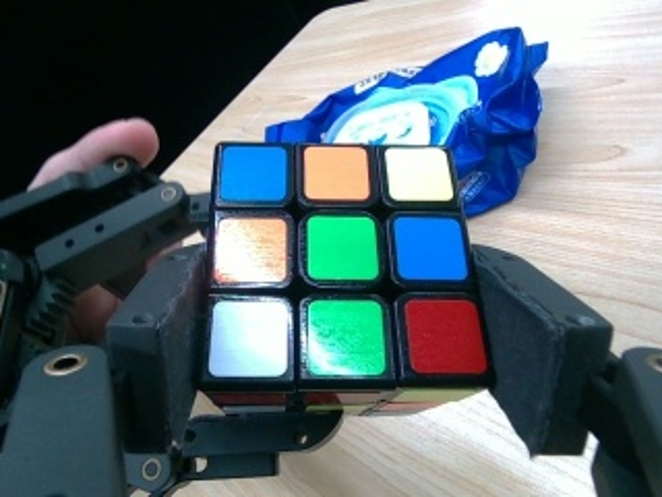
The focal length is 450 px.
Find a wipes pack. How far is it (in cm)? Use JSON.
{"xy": [439, 102], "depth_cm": 29.4}
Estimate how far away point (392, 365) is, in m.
0.085
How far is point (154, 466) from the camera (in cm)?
11.7
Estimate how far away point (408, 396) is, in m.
0.090
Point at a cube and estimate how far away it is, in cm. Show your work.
Pixel: (338, 257)
Endpoints: (208, 276), (474, 282)
Size in the image = sqrt((474 - 208)^2 + (282 - 276)^2) = 266 px
Real size ≈ 5.5 cm
Depth = focal length * real size / size in the image = 450 * 5.5 / 266 = 9.3 cm
